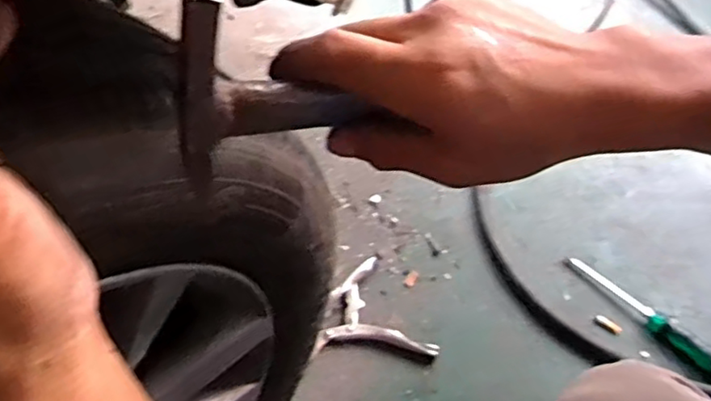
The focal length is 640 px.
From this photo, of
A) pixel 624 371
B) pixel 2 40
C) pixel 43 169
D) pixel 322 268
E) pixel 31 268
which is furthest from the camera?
pixel 322 268

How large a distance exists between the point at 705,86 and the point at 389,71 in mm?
139

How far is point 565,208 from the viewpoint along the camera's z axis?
3.452 feet

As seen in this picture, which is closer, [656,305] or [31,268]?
[31,268]

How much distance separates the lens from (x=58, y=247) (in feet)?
0.65

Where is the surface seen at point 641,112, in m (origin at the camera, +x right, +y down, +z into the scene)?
(0.122, -0.037, 0.274)

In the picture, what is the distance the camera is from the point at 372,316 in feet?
3.04

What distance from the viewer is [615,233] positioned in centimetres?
104.9

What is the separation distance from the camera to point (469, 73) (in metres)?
0.25

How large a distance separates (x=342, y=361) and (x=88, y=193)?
60.6cm

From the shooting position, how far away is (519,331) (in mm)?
913

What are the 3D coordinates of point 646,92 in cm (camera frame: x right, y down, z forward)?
(12.2, -4.5, 26.9)

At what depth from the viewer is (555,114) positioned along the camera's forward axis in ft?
0.88

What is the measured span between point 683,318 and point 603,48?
789mm

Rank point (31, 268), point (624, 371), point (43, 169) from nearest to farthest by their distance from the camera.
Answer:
point (31, 268)
point (43, 169)
point (624, 371)

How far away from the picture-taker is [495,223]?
1.02 m

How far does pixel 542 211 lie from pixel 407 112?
82.8 centimetres

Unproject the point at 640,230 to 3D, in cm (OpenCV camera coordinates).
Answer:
(47.1, 4.9, 106.2)

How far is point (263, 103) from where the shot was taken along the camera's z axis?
0.27 m

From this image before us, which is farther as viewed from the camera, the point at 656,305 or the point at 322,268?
the point at 656,305

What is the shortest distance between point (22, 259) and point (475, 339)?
2.616 ft

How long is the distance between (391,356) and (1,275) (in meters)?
0.76

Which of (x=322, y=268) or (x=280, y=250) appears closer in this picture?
(x=280, y=250)
